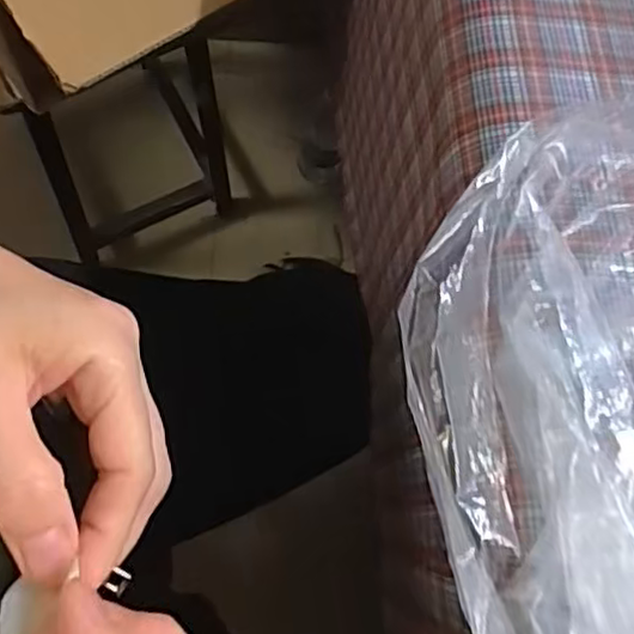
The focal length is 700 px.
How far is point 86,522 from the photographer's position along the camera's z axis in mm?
223

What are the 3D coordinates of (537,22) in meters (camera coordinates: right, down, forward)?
(0.073, -0.100, 0.227)

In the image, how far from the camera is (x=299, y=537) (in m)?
0.538

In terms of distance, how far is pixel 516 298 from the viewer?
0.187m

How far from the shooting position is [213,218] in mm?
994

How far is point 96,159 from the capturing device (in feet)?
3.073

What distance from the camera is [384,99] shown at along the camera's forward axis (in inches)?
13.07

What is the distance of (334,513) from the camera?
532 millimetres

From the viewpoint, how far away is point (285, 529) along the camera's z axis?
537mm

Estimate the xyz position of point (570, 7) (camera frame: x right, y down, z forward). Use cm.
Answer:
(8.6, -10.8, 23.4)

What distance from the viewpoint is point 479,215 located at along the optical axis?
0.184m

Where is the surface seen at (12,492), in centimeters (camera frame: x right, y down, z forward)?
(-8.6, 4.5, 20.2)
